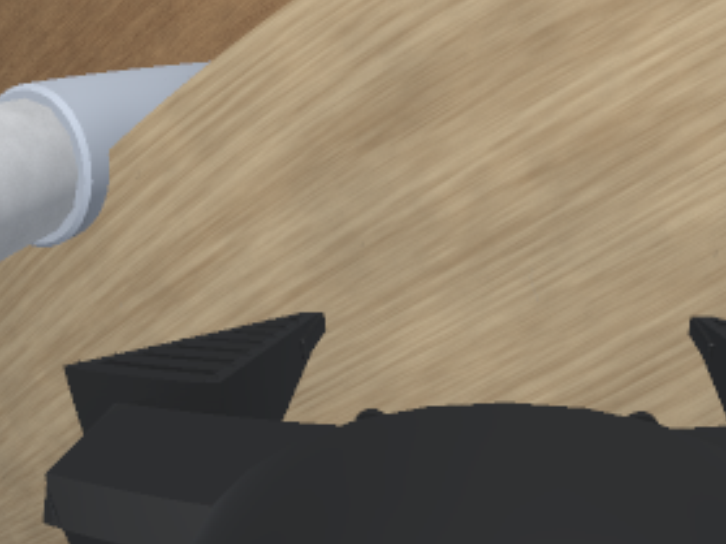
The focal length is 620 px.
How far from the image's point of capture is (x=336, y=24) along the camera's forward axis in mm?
268

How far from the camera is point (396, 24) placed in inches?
10.33

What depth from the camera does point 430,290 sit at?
30.3cm

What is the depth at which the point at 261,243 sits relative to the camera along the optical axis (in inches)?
12.34
